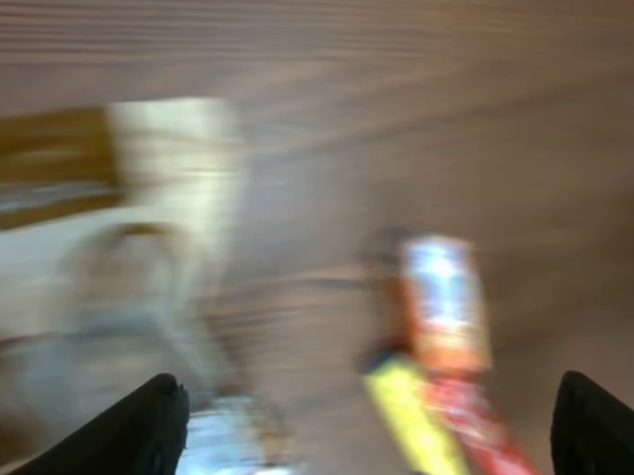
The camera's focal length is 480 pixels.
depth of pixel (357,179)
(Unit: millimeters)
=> 283 mm
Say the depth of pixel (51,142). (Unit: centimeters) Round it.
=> 23 cm
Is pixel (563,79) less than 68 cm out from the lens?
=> Yes
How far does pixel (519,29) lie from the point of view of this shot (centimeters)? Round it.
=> 32 cm
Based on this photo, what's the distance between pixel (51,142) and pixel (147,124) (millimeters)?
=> 43 mm
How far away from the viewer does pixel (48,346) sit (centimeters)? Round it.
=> 21 cm
